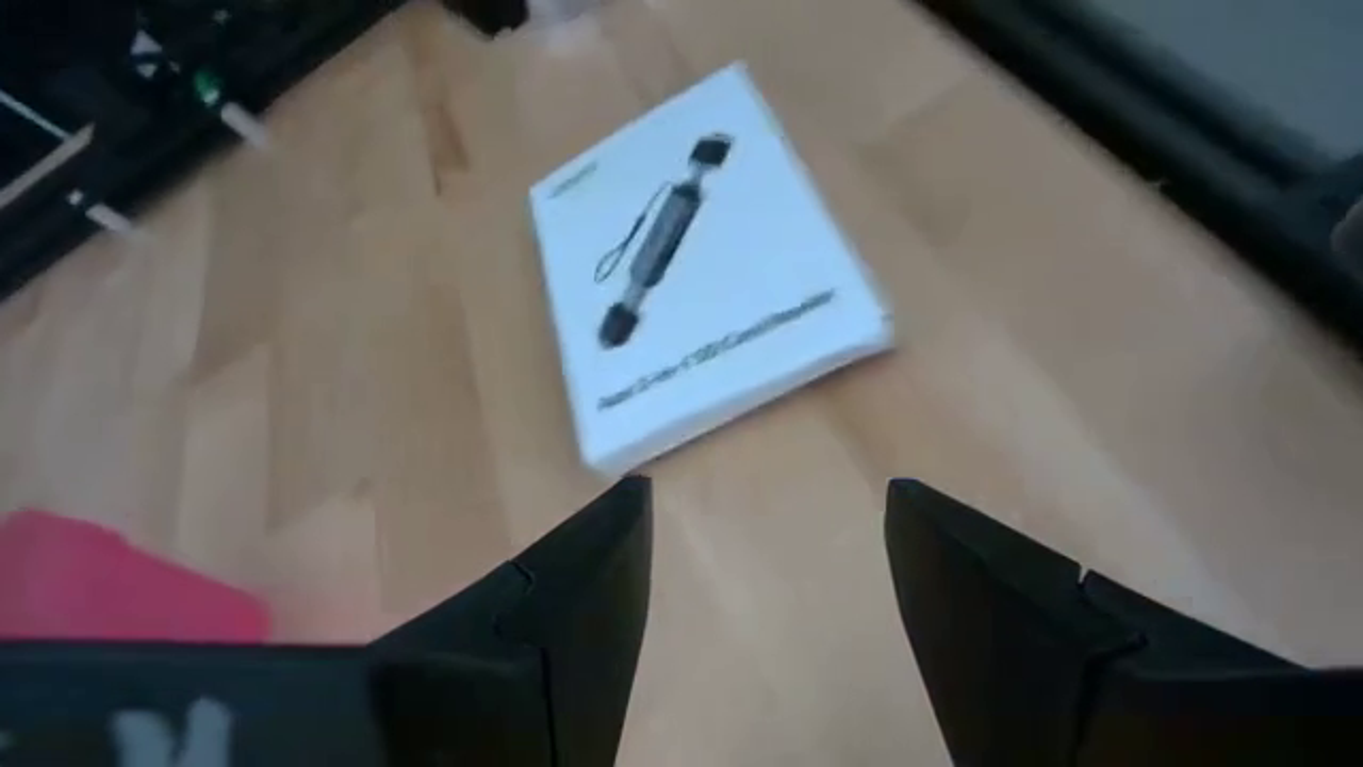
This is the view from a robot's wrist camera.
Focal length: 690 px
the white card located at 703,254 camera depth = 19.4 cm
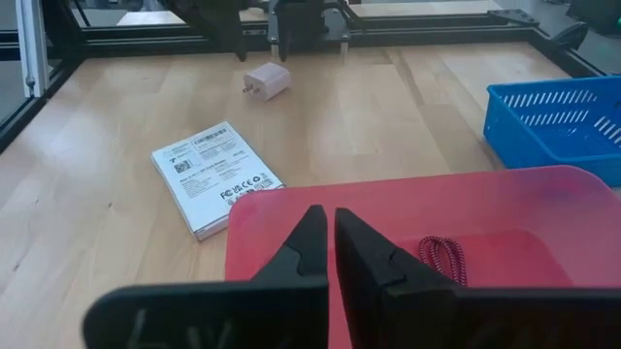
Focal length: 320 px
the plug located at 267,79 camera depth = 39.0 cm
